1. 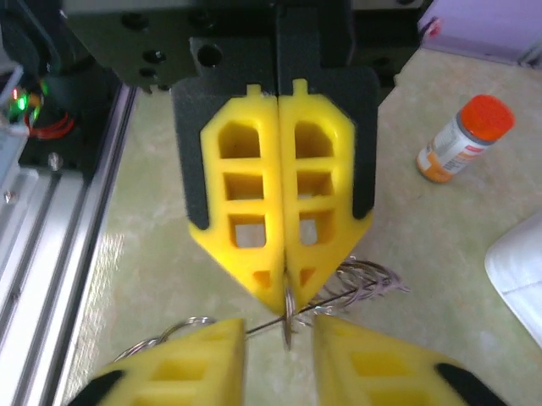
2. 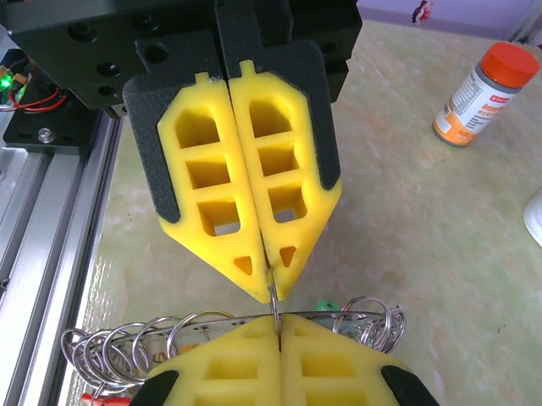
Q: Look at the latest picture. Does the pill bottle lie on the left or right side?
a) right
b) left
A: a)
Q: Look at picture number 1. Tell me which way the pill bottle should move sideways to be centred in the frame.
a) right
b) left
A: b)
